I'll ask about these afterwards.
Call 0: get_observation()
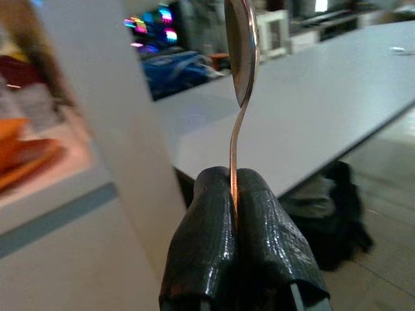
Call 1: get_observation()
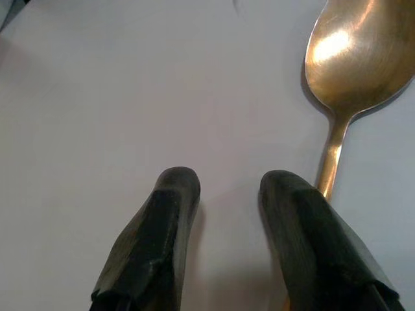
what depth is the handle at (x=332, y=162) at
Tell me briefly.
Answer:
Around 10.6 cm.
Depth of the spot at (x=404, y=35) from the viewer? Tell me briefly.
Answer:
It's 10.7 cm away.
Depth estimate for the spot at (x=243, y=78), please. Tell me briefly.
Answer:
Roughly 13.8 cm.
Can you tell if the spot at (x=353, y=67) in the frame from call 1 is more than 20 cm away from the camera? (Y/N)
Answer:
N
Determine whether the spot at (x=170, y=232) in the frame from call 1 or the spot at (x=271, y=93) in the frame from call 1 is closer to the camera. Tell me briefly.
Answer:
I'd say the spot at (x=170, y=232) in the frame from call 1.
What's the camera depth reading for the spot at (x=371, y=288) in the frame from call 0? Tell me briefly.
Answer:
Approximately 84.2 cm.
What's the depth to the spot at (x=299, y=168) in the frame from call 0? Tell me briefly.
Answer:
It's roughly 38.3 cm from the lens.
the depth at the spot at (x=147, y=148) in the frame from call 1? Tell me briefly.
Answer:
Somewhere near 14.5 cm.
